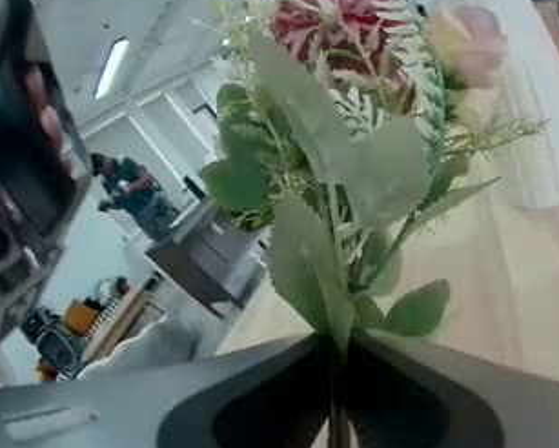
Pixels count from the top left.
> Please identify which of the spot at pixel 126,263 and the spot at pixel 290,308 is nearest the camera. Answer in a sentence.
The spot at pixel 290,308 is closest.
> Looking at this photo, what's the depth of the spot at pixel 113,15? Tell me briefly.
About 2.51 m from the camera.
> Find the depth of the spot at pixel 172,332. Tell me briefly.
Roughly 2.01 m from the viewpoint.
